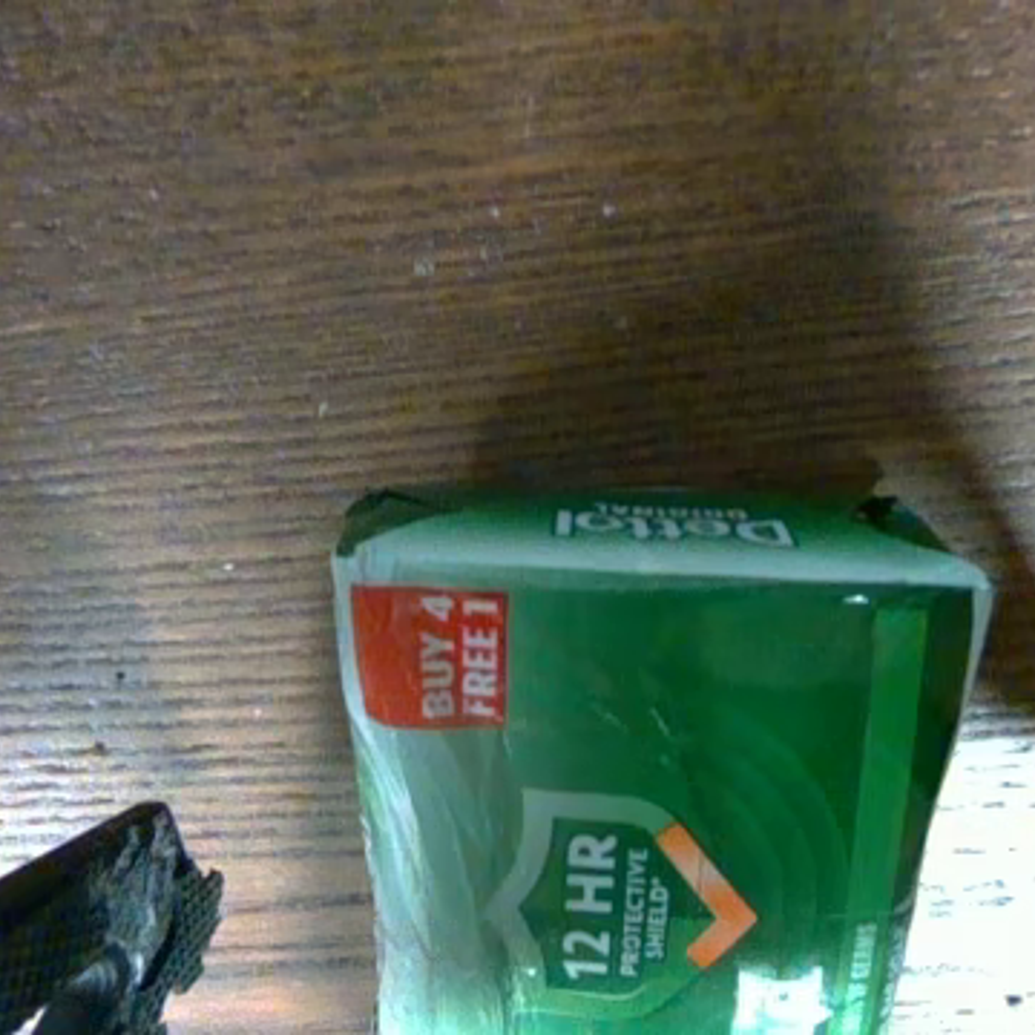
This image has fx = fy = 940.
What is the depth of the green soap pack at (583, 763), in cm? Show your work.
True span ≈ 4.9 cm
Opposite edges: (357, 763), (944, 763)
Apparent span = 944 - 357 = 587 px
Distance from the camera = focal length × true span / apparent span = 940 × 4.9 / 587 = 7.8 cm
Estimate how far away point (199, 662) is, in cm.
10.7
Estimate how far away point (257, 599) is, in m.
0.105
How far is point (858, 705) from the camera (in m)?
0.077
